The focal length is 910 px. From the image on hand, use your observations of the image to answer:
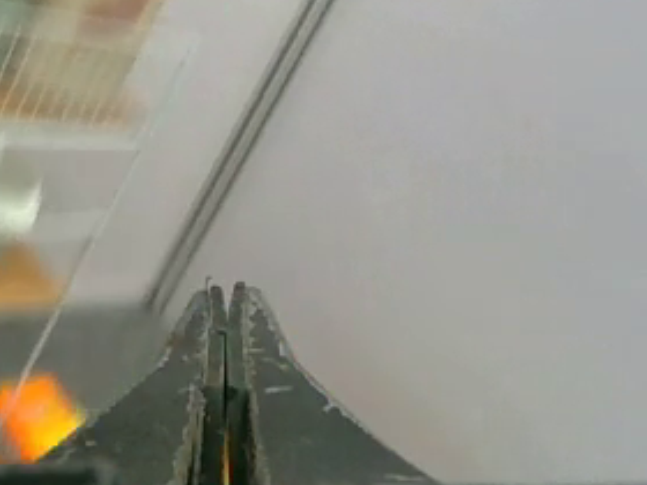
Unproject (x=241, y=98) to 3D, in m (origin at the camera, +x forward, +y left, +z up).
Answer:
(1.184, 0.109, 0.191)

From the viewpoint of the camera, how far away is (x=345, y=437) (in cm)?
8.8

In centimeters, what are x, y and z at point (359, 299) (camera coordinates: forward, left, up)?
(113.1, -4.2, -6.8)

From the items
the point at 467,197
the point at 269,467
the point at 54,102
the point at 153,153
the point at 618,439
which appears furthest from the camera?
the point at 153,153

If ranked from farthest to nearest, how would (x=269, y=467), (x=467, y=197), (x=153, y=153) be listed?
(x=153, y=153)
(x=467, y=197)
(x=269, y=467)

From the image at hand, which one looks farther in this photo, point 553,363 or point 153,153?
point 153,153

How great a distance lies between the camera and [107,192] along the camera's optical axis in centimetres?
113.4

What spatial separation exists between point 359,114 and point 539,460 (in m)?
0.45

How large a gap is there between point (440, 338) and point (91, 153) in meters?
0.47

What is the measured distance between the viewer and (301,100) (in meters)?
1.18

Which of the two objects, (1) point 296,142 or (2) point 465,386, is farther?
(1) point 296,142

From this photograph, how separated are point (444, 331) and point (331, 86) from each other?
33.8 centimetres

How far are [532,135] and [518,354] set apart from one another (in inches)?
9.35

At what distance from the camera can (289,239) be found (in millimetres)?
1197

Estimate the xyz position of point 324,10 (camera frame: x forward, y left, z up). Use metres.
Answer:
(1.156, -0.001, 0.299)

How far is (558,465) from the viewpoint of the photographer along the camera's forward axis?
38.72 inches

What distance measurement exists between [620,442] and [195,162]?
61.5 cm

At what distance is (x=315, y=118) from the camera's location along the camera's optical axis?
3.834 feet

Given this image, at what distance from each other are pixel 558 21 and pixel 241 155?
0.45 metres

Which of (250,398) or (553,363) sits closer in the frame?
(250,398)

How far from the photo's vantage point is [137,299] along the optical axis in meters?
1.26

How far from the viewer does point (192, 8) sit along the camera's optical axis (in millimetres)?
1024

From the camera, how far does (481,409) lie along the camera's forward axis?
1035 mm
